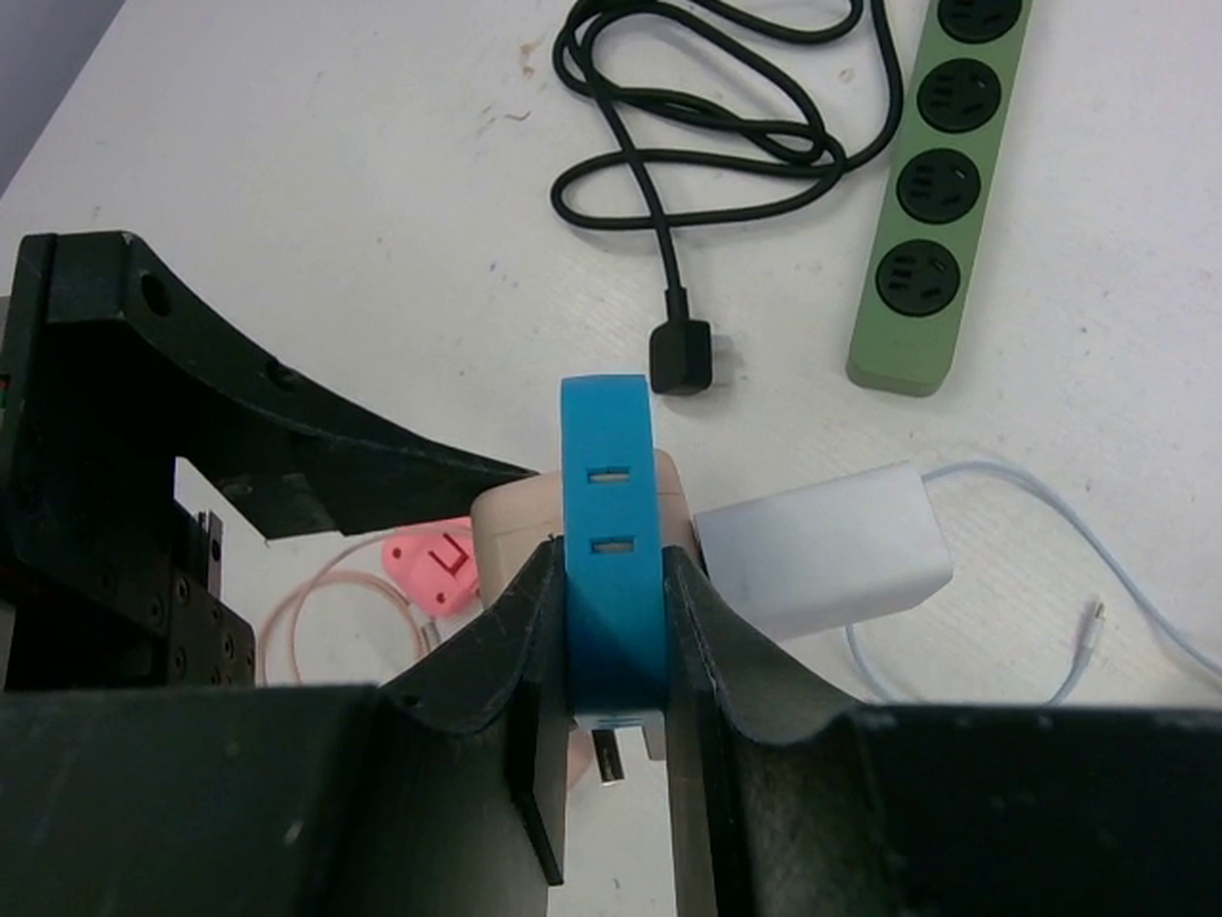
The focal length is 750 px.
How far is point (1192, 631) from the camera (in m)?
0.328
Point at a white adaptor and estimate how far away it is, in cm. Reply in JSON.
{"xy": [842, 553], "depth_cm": 17.0}
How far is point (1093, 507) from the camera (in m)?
0.342
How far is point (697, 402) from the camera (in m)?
0.392
